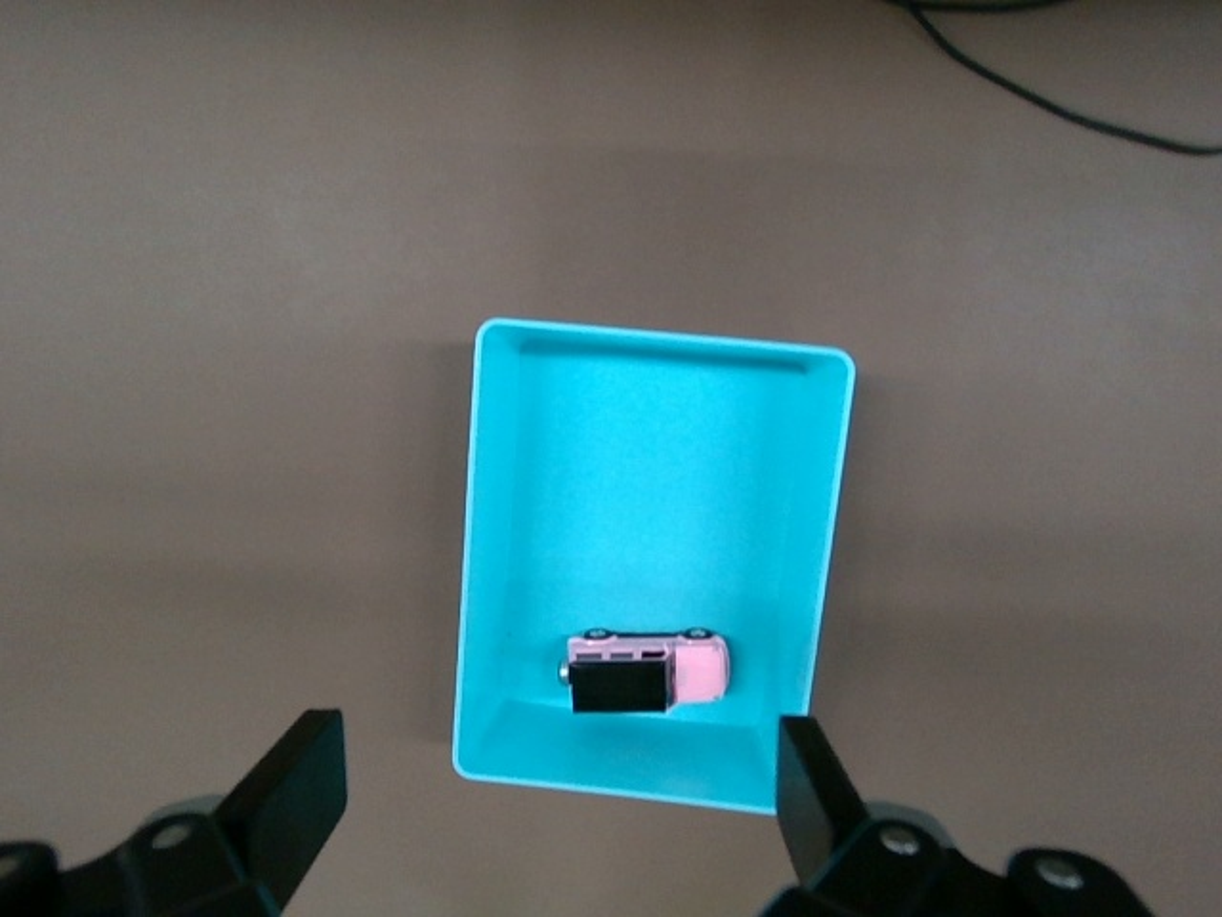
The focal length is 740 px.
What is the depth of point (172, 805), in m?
0.641
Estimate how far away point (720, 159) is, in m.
0.540
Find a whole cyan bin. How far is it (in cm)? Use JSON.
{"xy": [655, 472], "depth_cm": 57.5}
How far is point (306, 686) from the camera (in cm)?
61.8
